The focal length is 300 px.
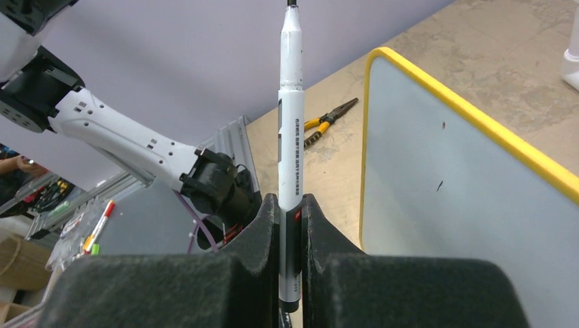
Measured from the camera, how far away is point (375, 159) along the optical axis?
0.27m

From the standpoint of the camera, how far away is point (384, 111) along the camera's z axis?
22.2cm

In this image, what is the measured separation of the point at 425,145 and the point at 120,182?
0.91 m

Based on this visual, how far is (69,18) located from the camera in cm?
53.8

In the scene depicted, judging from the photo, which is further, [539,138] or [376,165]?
[539,138]

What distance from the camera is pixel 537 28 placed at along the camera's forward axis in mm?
509

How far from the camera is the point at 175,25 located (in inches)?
23.13

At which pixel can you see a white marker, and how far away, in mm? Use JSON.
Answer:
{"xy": [290, 130], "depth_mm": 112}

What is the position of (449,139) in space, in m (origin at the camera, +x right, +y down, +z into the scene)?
(0.084, -0.016, 0.159)

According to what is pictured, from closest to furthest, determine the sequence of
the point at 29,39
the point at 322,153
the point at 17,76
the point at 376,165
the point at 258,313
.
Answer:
1. the point at 258,313
2. the point at 376,165
3. the point at 29,39
4. the point at 17,76
5. the point at 322,153

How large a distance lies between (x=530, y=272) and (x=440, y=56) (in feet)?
1.79

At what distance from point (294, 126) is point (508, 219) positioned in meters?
0.11

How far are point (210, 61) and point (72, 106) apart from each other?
0.32 meters

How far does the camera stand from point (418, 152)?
193 mm

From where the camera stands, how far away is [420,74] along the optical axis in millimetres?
169

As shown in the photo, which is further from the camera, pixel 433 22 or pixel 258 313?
pixel 433 22

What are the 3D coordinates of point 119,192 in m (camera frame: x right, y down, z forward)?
(-0.503, 0.069, 0.843)

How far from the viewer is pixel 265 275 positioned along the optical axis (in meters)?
0.07
